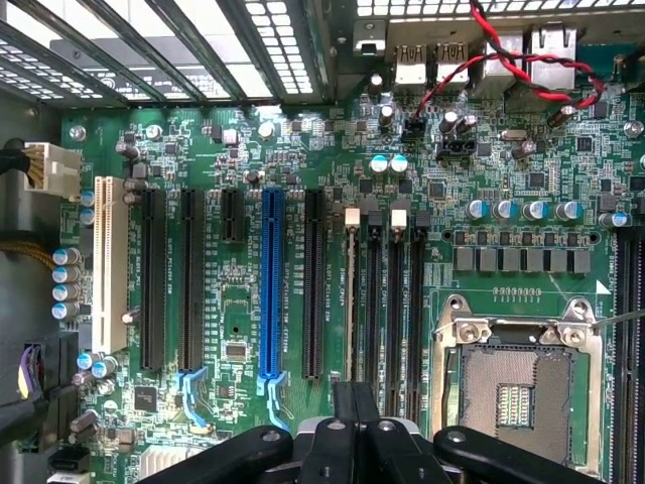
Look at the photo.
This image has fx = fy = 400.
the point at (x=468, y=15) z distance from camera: 15.2 centimetres
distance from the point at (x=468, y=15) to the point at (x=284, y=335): 16.0 centimetres
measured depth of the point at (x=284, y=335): 19.7 centimetres
